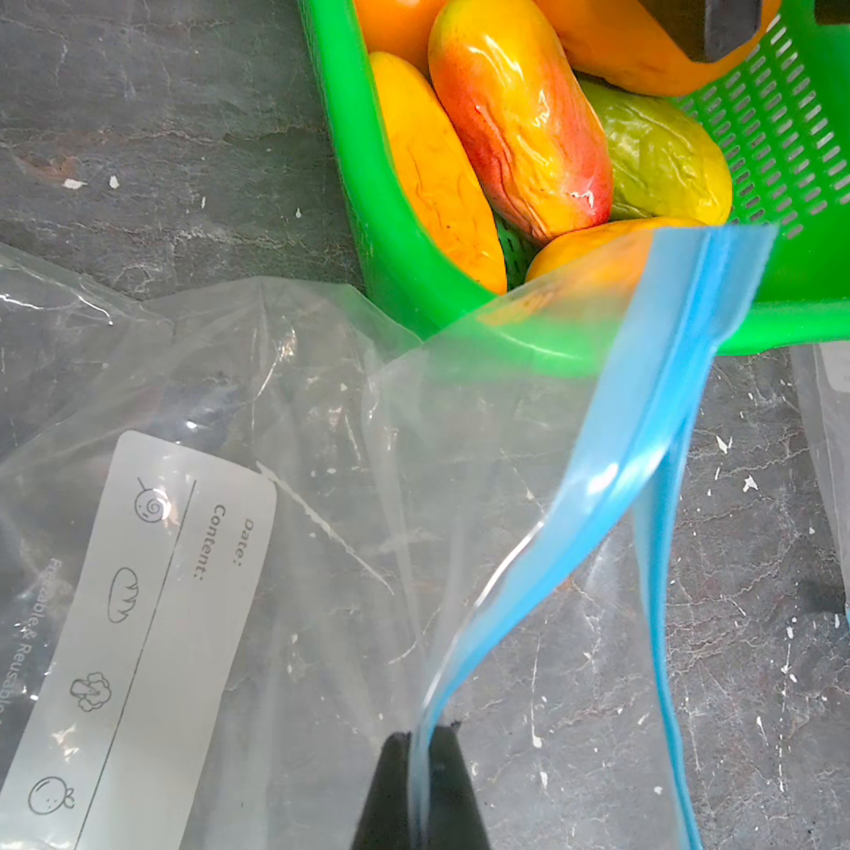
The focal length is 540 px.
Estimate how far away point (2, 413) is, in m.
0.18
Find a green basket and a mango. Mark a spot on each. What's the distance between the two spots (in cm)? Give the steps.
Green basket: pixel (794, 115), depth ~ 26.8 cm
Mango: pixel (526, 122), depth ~ 20.4 cm
Difference in the image plane ~ 15.2 cm
Depth difference = 26.8 - 20.4 = 6.4 cm
Distance = sqrt(difference in the image plane**2 + depth difference**2) = sqrt(15.2**2 + 6.4**2) = 16.5 cm
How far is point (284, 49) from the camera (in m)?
0.27
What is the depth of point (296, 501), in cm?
20.8
